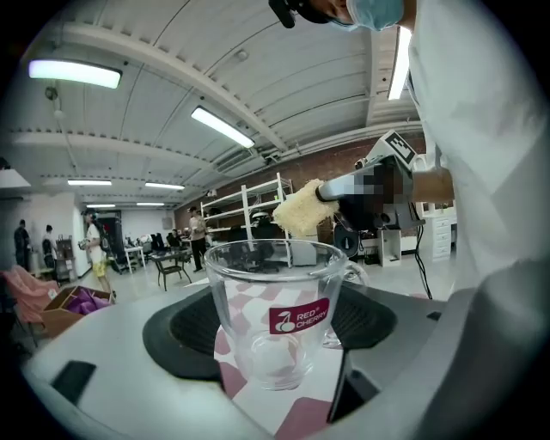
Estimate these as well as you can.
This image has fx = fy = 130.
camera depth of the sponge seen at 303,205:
166 mm
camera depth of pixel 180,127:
1757 mm
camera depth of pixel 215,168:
3352 mm
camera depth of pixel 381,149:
153 mm
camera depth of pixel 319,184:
178 mm
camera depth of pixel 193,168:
3369 mm
